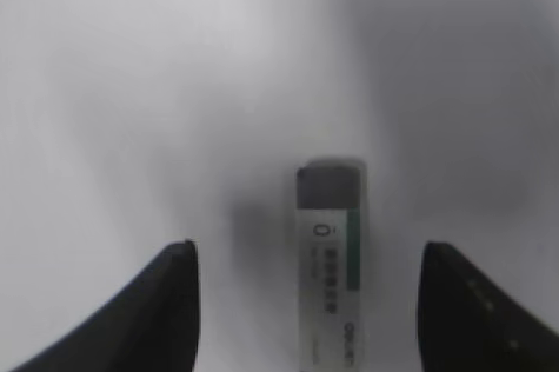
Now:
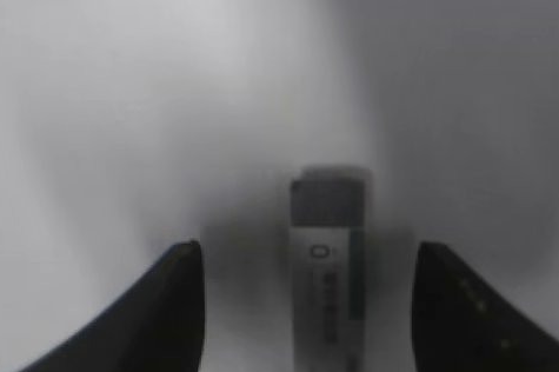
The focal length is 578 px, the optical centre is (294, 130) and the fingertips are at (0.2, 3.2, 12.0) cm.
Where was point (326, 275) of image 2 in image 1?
[327, 251]
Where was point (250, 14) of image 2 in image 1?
[267, 22]
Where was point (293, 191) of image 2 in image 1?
[299, 177]
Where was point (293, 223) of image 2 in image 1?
[299, 205]
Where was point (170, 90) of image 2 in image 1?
[195, 86]
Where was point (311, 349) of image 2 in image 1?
[314, 317]
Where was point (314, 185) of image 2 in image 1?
[317, 172]
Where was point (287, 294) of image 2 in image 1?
[294, 267]
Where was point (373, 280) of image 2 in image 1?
[368, 259]
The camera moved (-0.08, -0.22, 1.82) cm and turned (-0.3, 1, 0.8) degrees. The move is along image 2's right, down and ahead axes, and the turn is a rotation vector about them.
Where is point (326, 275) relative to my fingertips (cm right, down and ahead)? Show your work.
In image 1: (327, 251)
Lens distortion: small
Corrected for the turn = (327, 251) rotated by (0.3, -1, -0.8) degrees = (319, 247)
Disparity in y = 247 - 275 = -28 px
Pixels from centre = 247 - 130 = 117 px
Depth = (focal length * move down - pixels from centre * move ahead) / disparity = (578 * (-0.22) - 117 * 1.82) / (-28) = (-127.16 - 212.94) / (-28) = -340.1 / (-28) = 12.1 cm
Right of the camera = (x - centre x) * depth / focal length = (326 - 294) * 12.1 / 578 = 0.7 cm
Down from the camera = (y - centre y) * depth / focal length = (275 - 130) * 12.1 / 578 = 3.0 cm
Offset = (right, down, depth) - fingertips = (0.7, 3.0, 12.1) - (0.2, 3.2, 12.0) = (0.5, -0.2, 0.1) cm
Between the fingers? yes
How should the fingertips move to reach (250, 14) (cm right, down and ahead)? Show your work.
In image 1: (267, 22)
Lens distortion: small
Corrected for the turn = (267, 22) rotated by (0.3, -1, -0.8) degrees = (255, 19)
Disparity in x = 255 - 250 = 5 px, too small to triangulate
Estimated depth ~ 11.6 cm
Right of the camera = (x - centre x) * depth / focal length = (250 - 294) * 11.6 / 578 = -0.9 cm
Down from the camera = (y - centre y) * depth / focal length = (14 - 130) * 11.6 / 578 = -2.3 cm
Offset = (right, down, depth) - fingertips = (-0.9, -2.3, 11.6) - (0.2, 3.2, 12.0) = (-1.1, -5.5, -0.4) cm
Between the fingers? no
